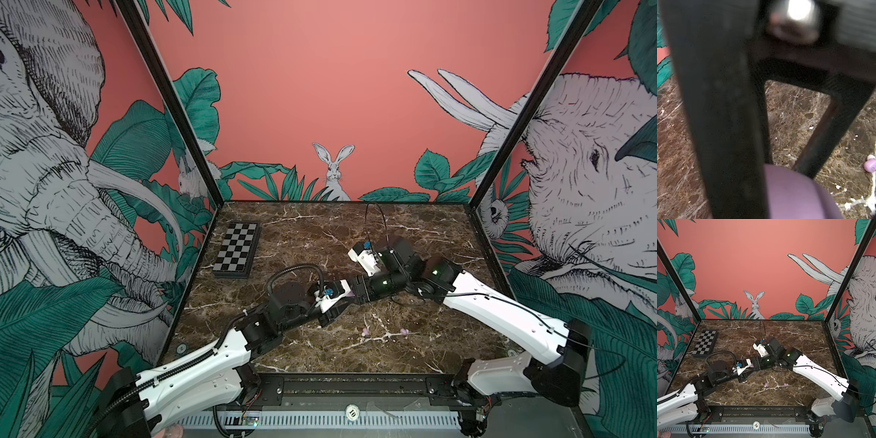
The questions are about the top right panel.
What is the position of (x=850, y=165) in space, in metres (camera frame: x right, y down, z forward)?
(0.130, 0.080, 0.344)

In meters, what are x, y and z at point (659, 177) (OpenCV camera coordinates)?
(-0.200, 0.118, 0.419)

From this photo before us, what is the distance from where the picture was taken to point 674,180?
1.333 ft

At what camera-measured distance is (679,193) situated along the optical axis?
385 millimetres

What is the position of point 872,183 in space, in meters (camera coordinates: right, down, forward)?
(0.151, 0.098, 0.318)

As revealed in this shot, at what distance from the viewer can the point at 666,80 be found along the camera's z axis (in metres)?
0.710

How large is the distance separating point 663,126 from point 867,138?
1.438ft

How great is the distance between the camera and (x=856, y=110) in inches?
3.84

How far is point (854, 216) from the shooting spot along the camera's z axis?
29.5cm

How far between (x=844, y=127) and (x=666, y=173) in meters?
0.405

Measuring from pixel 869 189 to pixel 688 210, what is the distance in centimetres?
27.6

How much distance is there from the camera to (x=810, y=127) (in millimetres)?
414

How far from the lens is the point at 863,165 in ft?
1.112

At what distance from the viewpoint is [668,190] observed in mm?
394

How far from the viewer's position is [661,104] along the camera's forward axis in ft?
1.922

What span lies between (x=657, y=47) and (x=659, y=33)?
4.0 centimetres
